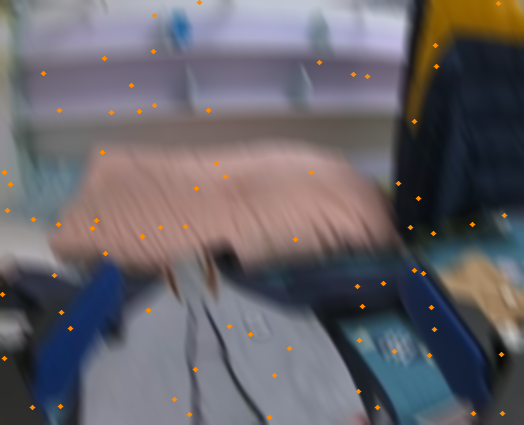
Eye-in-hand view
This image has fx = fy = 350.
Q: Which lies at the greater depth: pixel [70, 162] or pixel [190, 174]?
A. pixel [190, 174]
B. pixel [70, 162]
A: B.
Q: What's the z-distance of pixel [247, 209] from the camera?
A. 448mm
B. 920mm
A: B.
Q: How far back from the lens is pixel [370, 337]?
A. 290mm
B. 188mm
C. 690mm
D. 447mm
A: C.
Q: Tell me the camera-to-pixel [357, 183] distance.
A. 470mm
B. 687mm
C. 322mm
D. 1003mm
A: D.
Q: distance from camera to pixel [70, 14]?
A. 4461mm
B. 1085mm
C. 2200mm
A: B.
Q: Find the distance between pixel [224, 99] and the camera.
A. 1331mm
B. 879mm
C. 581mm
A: A.
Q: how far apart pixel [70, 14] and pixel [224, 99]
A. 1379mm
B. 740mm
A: B.
